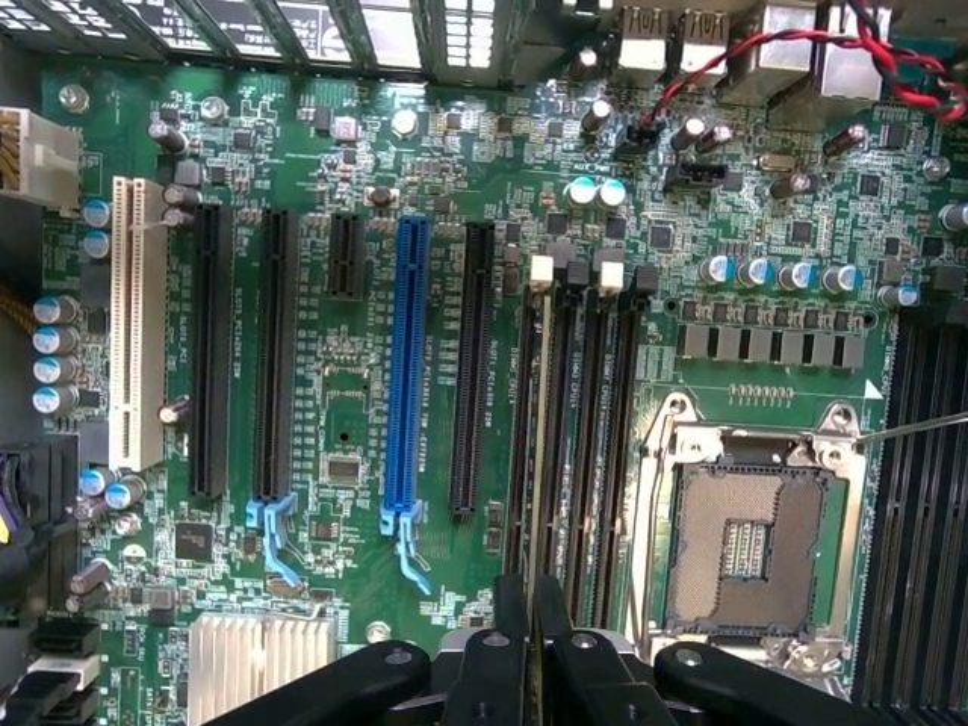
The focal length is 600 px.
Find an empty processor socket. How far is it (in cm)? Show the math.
Pixel: (749, 552)
Opposite edges: (742, 635), (755, 466)
Span in the image = sqrt((755 - 742)^2 + (635 - 466)^2) = 169 px
Physical span: about 5.9 cm
Depth = focal length * physical span / span in the image = 600 * 5.9 / 169 = 20.9 cm
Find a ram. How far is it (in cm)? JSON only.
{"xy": [528, 515], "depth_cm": 19.8}
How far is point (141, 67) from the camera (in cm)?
18.3
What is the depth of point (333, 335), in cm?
19.3
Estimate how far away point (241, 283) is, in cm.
19.0
